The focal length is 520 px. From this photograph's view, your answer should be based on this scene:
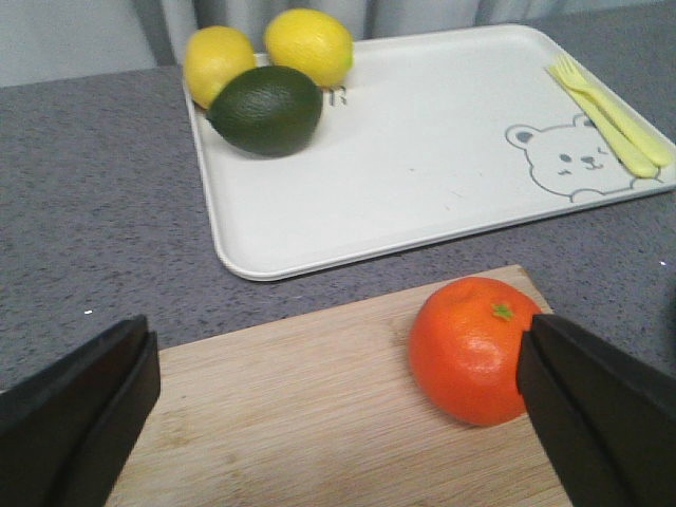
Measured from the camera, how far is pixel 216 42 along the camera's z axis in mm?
417

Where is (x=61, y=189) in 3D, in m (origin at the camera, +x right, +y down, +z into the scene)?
(-0.203, -0.030, 0.384)

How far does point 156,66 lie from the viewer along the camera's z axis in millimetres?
506

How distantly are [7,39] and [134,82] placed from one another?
10.2 centimetres

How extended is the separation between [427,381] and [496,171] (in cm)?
21.8

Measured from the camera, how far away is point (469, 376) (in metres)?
0.232

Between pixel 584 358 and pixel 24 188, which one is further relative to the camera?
pixel 24 188

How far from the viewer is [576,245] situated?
367 mm

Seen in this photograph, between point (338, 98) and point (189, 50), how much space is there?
13.4cm

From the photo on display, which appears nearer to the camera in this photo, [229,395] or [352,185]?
[229,395]

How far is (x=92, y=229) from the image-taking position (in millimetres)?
359

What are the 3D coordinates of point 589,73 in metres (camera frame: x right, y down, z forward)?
(0.240, -0.150, 0.499)

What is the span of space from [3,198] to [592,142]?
0.463 meters

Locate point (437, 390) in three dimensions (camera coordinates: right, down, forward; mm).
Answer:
(46, 75, 244)

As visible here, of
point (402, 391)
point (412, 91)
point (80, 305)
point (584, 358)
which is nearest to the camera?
point (584, 358)

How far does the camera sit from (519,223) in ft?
1.203

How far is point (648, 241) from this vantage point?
0.372 meters

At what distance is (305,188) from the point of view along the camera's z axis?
39.2 centimetres

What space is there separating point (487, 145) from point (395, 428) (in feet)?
0.853

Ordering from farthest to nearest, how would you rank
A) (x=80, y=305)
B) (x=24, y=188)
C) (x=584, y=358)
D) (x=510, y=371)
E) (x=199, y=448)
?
(x=24, y=188) > (x=80, y=305) > (x=199, y=448) > (x=510, y=371) > (x=584, y=358)

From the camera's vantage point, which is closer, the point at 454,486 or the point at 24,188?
the point at 454,486

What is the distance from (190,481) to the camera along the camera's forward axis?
24.3 centimetres
